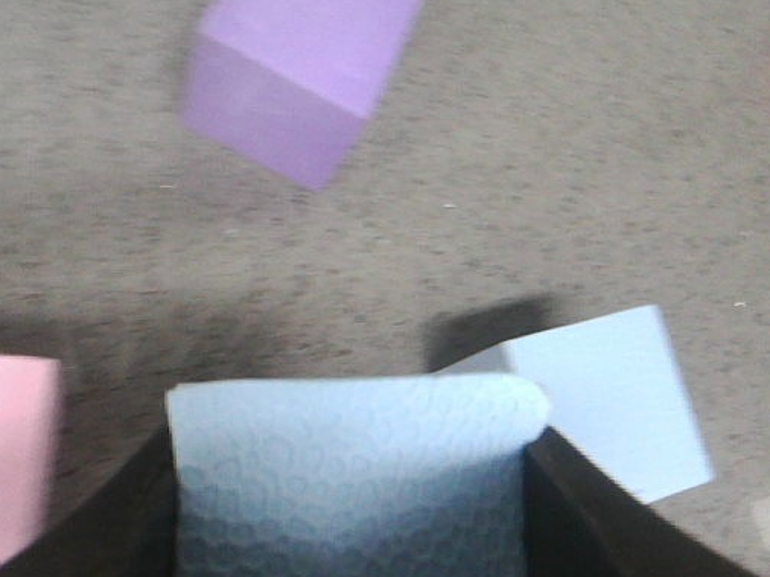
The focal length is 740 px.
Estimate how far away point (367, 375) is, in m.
0.28
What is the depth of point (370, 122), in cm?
30.8
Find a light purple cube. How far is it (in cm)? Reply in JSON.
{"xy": [299, 49], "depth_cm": 23.6}
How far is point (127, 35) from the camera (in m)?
0.28
